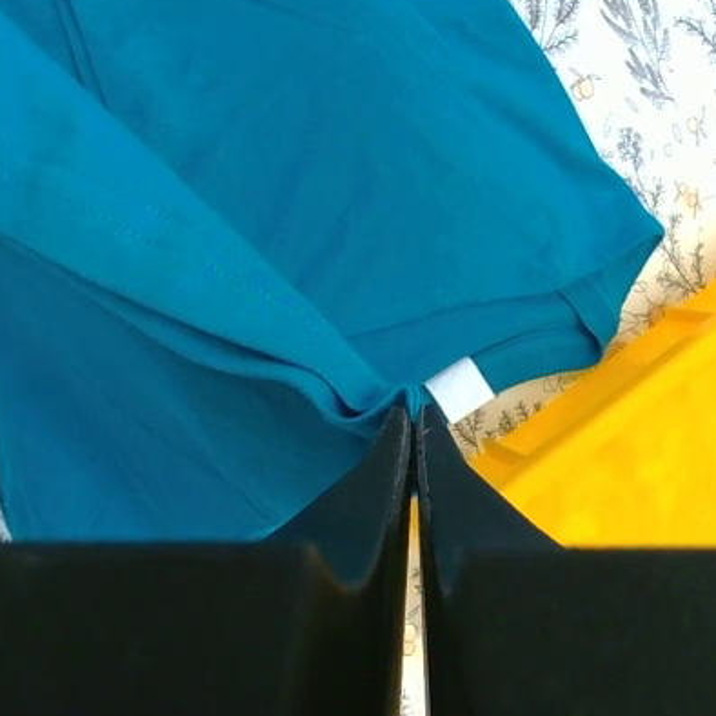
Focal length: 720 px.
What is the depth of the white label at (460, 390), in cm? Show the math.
Real size ≈ 2.2 cm
Endpoints: (447, 370), (474, 411)
Apparent size = √((474 − 447)² + (411 − 370)²) = 49 px
Distance = focal length × real size / apparent size = 720 × 2.2 / 49 = 32.3 cm
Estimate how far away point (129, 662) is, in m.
0.031
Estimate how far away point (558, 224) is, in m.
0.336
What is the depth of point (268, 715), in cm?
3.0
